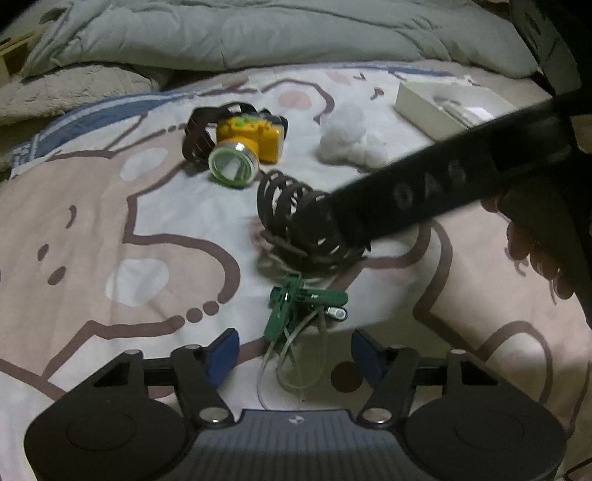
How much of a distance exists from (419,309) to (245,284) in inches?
5.10

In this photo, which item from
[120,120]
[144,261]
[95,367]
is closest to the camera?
[95,367]

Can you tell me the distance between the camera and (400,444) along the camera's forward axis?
5.0cm

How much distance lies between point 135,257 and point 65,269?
7.9cm

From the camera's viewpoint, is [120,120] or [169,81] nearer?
[120,120]

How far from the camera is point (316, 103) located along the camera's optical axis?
328 millimetres

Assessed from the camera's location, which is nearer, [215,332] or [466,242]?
[215,332]

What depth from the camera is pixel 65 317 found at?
165 mm

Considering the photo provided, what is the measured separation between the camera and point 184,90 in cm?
42.5

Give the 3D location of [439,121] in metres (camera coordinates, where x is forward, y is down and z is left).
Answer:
(0.288, -0.196, -0.186)

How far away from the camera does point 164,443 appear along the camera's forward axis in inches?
1.84

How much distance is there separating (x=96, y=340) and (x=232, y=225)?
14.8 cm

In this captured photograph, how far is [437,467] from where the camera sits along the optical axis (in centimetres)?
4.0

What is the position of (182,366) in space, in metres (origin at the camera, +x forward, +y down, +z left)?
(0.084, 0.032, 0.039)

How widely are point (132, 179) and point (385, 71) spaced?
1.471ft

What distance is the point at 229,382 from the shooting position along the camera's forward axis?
0.527ft

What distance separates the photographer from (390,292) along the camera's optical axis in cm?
19.5

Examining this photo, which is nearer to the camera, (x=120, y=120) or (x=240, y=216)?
(x=240, y=216)

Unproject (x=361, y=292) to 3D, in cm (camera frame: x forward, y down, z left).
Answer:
(19.5, 1.4, -4.6)

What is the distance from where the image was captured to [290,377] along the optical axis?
0.542 ft

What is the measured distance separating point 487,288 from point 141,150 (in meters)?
0.404

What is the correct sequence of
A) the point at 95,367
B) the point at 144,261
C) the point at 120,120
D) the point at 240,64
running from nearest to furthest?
the point at 95,367
the point at 144,261
the point at 120,120
the point at 240,64

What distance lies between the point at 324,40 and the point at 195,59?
0.279 meters
